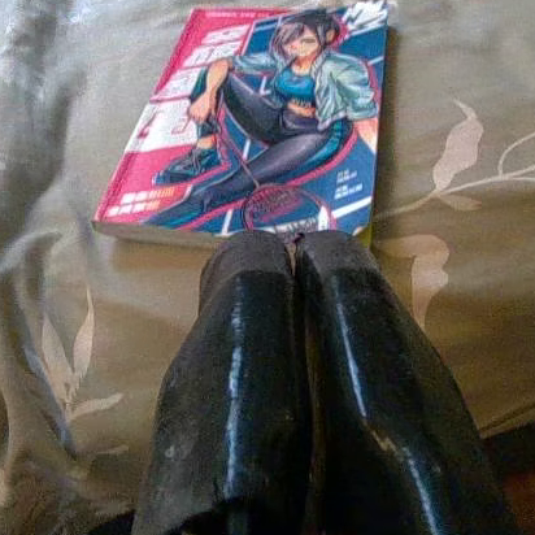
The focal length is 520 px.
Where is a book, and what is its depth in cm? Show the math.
Position in the image: (255, 135)
Endpoints: (134, 130), (378, 117)
Size in pixels = √((378 − 134)² + (130 − 117)²) = 244 px
True size ≈ 13.6 cm
Distance = focal length × true size / size in pixels = 520 × 13.6 / 244 = 29.0 cm
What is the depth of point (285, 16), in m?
0.347
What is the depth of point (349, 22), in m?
0.331
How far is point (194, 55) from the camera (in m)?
0.333
